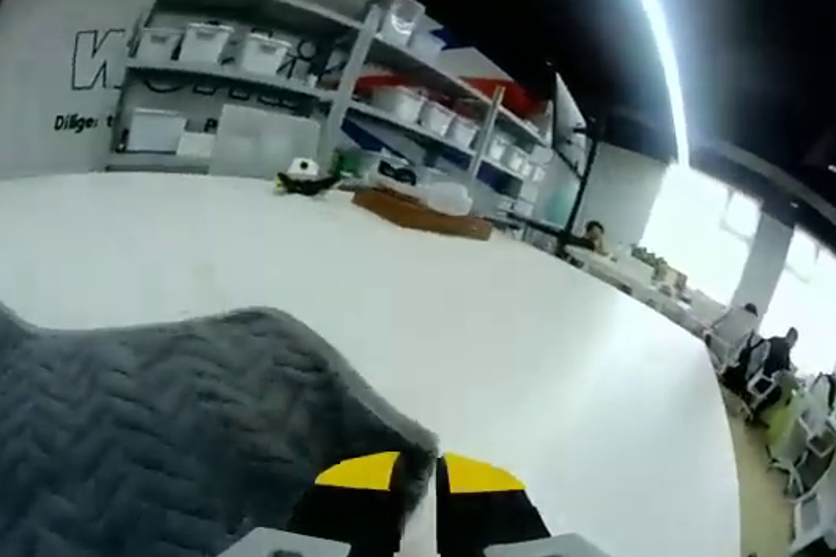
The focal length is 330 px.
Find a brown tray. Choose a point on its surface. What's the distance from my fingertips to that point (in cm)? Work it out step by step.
Where the fingertips would meet: pixel (436, 437), depth ≈ 12.8 cm
Brown tray: pixel (395, 208), depth ≈ 75.1 cm
Ahead = object depth - fingertip depth = 75.1 - 12.8 = 62.3 cm
Right of the fingertips ≈ -4.0 cm
Down from the fingertips ≈ -27.2 cm
Straight-line distance = √(ahead² + right² + down²) = √(62.3² + (-4.0)² + (-27.2)²) = 68.1 cm
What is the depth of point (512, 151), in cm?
325.6
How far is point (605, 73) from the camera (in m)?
2.683
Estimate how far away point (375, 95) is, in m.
2.384
